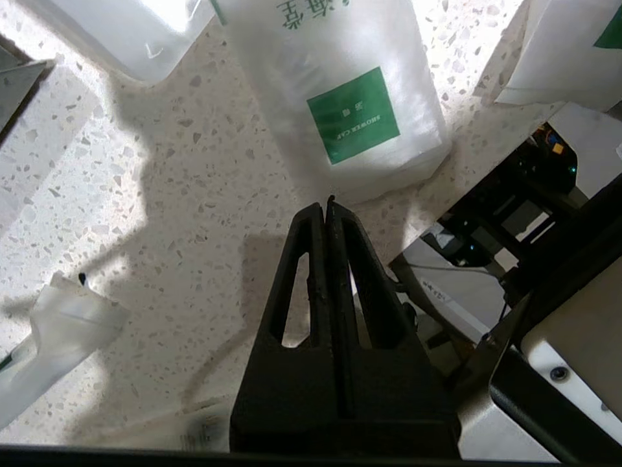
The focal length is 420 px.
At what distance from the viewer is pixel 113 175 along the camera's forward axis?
176mm

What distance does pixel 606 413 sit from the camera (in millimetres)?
276

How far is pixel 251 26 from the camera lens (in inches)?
5.71

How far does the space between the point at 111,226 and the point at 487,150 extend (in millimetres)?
171

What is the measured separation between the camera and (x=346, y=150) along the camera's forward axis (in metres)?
0.17

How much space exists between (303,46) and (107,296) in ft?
0.48

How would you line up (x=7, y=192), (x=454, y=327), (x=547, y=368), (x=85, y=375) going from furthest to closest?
(x=454, y=327) > (x=547, y=368) > (x=85, y=375) > (x=7, y=192)

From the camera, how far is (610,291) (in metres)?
0.26

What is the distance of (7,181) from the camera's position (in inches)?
6.76

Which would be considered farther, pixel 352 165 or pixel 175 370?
pixel 175 370

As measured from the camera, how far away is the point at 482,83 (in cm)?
17.6

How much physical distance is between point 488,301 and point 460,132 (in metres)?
0.94

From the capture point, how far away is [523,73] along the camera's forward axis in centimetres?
15.4

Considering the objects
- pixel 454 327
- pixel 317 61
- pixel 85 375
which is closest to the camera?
pixel 317 61

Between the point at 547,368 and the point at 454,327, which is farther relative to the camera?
the point at 454,327

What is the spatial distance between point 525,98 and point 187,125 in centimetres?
13.2

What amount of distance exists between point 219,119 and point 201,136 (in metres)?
0.01

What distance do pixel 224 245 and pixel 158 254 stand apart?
0.103ft

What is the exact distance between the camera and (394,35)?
152mm

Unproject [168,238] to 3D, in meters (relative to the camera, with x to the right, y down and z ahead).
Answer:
(-0.066, 0.002, 0.191)

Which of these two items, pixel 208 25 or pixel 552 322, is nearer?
pixel 208 25

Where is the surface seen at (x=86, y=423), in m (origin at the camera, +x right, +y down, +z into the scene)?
(-0.131, 0.111, 0.237)

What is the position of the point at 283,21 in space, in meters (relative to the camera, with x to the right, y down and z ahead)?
(-0.010, -0.073, 0.144)
